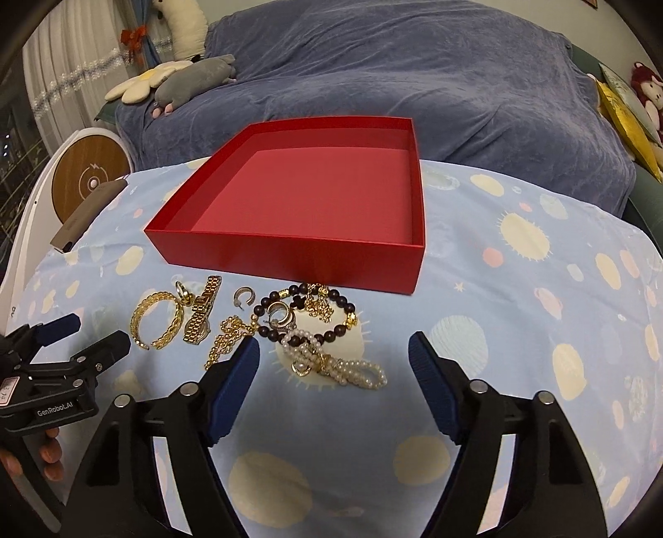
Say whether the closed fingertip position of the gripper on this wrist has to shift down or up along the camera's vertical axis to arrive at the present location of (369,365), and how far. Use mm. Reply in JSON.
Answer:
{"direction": "down", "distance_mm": 22}

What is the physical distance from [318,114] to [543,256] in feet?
2.26

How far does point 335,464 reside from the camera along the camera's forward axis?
11.4cm

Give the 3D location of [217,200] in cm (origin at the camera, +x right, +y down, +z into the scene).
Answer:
(-14.2, -8.4, 28.7)

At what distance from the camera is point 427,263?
198mm

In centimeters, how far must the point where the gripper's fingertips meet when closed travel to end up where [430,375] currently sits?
5.6

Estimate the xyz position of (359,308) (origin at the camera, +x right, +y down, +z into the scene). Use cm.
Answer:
(1.9, 2.8, 18.0)

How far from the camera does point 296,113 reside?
0.67 meters

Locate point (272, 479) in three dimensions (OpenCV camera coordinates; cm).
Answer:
(-3.4, 12.4, 10.8)

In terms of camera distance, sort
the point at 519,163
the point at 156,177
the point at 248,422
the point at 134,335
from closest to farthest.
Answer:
1. the point at 248,422
2. the point at 134,335
3. the point at 156,177
4. the point at 519,163

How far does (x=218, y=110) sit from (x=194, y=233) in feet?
2.67

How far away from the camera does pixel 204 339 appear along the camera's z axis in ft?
0.57

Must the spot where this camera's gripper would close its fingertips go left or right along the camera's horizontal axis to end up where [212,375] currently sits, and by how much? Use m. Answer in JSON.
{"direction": "left", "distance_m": 0.045}

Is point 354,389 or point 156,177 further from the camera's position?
point 156,177

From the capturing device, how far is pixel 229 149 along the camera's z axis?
298 millimetres

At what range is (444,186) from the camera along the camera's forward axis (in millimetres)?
264

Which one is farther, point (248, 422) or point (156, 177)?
point (156, 177)

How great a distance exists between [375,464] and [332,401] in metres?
0.05

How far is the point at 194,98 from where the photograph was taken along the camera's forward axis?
2.706 ft

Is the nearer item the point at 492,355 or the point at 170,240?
the point at 492,355

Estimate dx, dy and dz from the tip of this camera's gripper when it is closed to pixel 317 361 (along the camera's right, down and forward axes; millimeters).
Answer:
(-10, 19, 17)

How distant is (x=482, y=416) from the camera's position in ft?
0.18

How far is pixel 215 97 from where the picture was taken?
2.500ft

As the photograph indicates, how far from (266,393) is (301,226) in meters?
0.15

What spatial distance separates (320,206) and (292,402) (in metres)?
0.18

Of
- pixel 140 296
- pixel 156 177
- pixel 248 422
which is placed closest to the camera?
pixel 248 422

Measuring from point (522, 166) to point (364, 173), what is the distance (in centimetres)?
61.9
